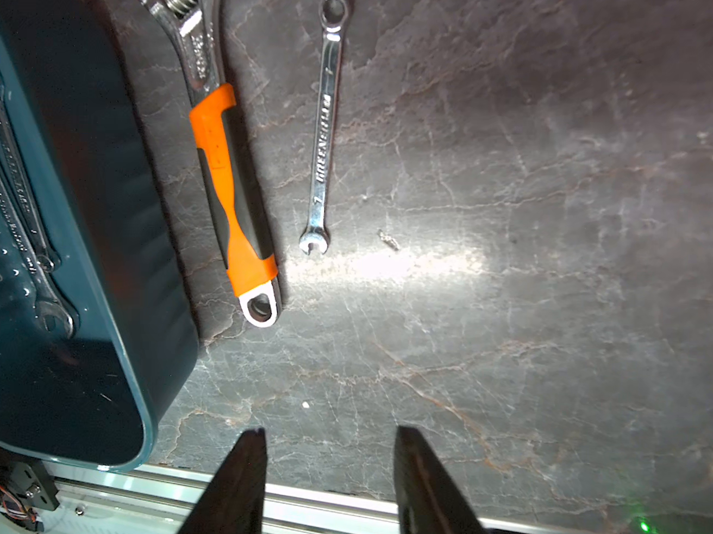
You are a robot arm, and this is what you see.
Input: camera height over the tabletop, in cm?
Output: 16.9 centimetres
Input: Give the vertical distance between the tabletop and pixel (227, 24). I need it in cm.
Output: 0.0 centimetres
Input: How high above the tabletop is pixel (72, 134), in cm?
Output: 5.1 centimetres
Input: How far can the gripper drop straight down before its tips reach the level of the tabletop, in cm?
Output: 10.6 centimetres
